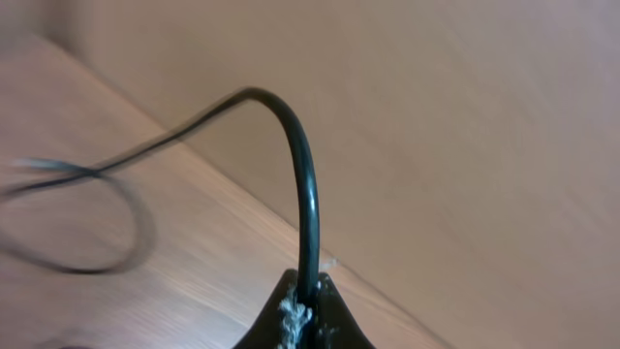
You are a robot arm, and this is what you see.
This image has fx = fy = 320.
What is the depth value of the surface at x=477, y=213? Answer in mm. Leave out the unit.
372

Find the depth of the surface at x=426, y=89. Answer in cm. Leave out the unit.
30.2

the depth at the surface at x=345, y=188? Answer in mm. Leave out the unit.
426

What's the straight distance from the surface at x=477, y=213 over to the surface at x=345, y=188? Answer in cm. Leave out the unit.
16.3

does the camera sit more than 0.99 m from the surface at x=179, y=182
no

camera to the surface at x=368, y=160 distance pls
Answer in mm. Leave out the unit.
383

